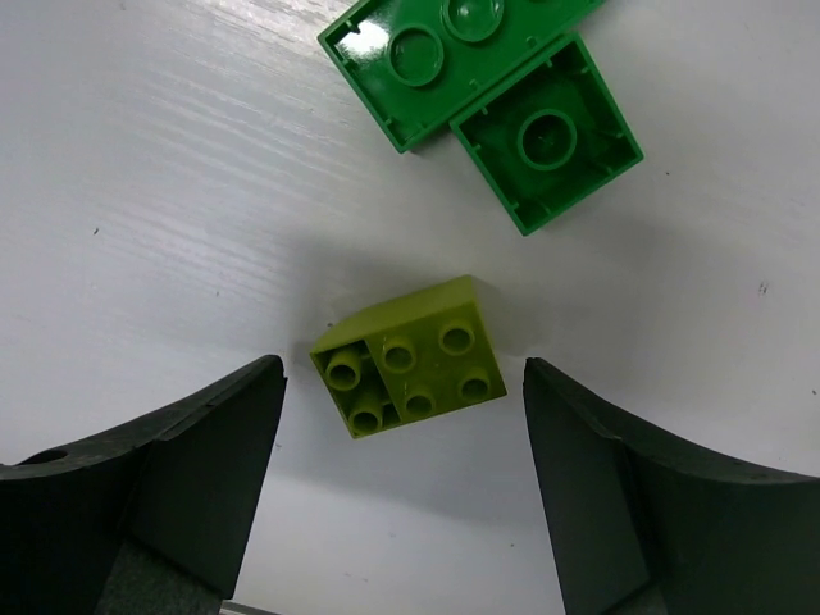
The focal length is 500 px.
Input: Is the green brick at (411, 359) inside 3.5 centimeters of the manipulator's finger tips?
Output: yep
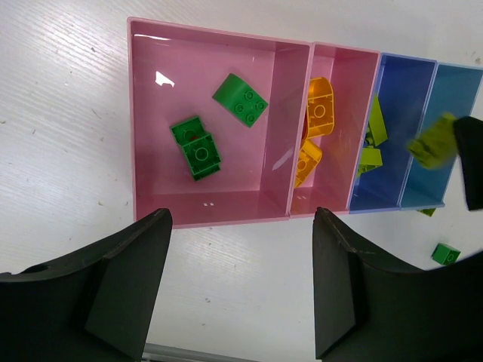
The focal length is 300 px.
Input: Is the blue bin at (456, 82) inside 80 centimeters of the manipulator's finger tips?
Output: yep
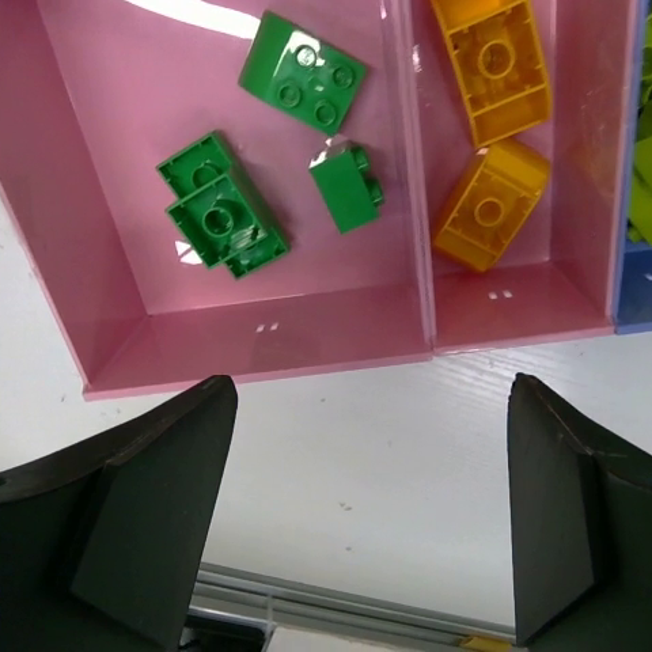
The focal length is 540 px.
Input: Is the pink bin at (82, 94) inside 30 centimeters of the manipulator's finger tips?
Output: yep
